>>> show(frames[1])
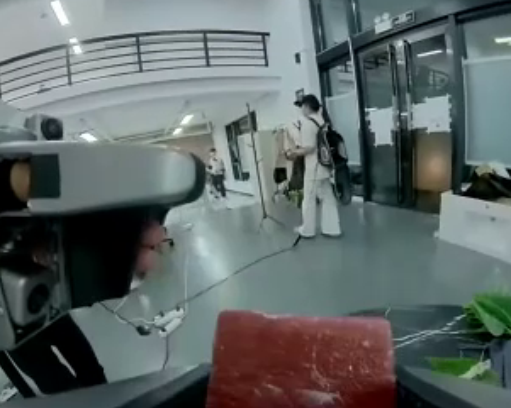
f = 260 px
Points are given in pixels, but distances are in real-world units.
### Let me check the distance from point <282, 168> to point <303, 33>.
2.66 m.

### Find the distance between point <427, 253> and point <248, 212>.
3.49 m.

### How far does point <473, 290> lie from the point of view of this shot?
1.41 m.

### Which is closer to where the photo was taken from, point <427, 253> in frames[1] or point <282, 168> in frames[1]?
Point <427, 253> in frames[1].

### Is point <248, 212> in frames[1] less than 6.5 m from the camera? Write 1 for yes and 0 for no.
1

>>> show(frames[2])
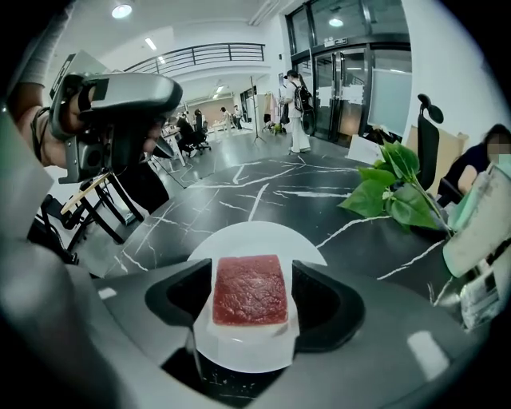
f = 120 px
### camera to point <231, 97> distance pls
5.26 m.

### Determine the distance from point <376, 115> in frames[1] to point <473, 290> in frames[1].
3.10 m.

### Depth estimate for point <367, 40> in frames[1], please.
3.41 m.

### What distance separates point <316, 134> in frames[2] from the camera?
3.34 m.

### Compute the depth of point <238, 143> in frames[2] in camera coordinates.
3.50 m.

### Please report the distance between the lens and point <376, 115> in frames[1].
3.71 m.

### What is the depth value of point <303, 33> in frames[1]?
4.41 m.

